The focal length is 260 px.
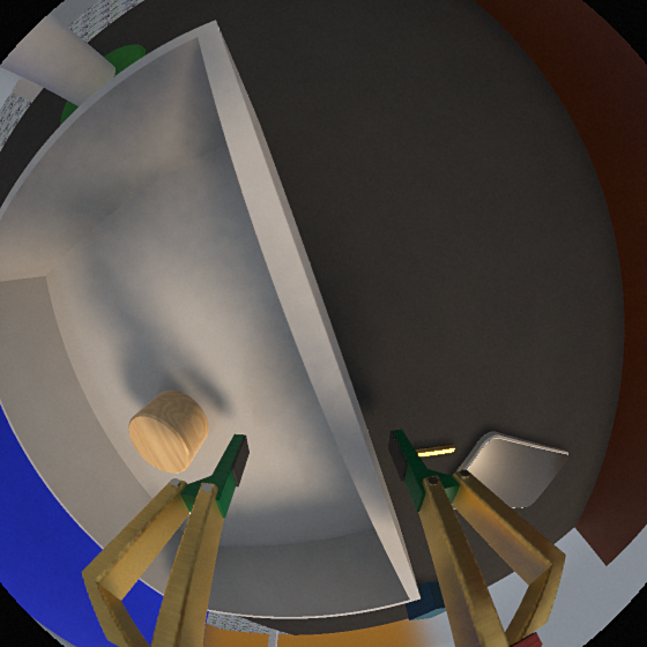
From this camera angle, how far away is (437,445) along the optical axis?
0.492 ft

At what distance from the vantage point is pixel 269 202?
48 mm

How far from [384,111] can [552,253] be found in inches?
5.74

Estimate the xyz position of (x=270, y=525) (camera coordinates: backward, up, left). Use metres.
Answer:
(-0.161, -0.163, 0.042)

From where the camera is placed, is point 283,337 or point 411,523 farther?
point 411,523

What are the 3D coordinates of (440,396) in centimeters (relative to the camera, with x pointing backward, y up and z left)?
(-14.2, -4.5, -7.2)

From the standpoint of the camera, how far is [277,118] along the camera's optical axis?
0.109m

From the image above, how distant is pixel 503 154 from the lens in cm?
11.2

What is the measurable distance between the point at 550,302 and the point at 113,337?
0.976 feet

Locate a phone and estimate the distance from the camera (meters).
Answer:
(514, 467), 0.151 meters

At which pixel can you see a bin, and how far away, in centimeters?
(194,327), 12.8 centimeters

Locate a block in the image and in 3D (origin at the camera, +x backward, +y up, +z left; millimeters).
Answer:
(426, 592), at (-191, -366, -141)

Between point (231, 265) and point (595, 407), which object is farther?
point (595, 407)

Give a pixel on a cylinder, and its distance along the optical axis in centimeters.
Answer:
(169,431), 10.6 centimeters

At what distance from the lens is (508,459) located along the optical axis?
148mm

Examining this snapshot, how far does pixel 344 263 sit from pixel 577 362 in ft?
0.711

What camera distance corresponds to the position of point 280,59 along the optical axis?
99 mm

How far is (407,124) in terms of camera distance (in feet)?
0.362

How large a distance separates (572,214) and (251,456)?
0.962ft

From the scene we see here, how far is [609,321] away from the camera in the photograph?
137mm

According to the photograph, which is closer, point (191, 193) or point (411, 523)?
point (191, 193)
